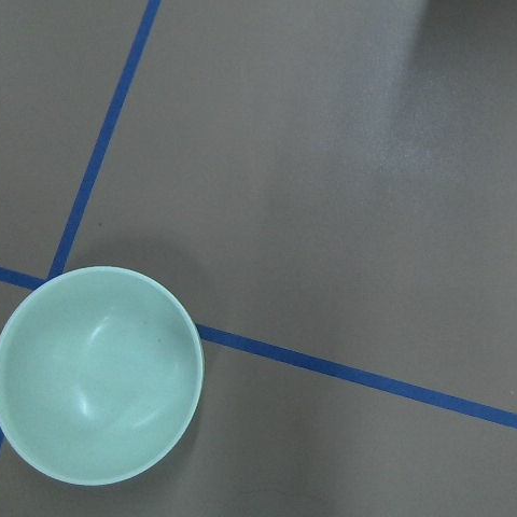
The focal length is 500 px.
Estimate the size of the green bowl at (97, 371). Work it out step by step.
True span: about 13.3 cm
Edge pixels: (18, 453), (174, 297)
Span in the image = sqrt((174 - 18)^2 + (453 - 297)^2) = 221 px
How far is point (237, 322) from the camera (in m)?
0.370
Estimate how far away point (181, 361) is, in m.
0.350
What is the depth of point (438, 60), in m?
0.392
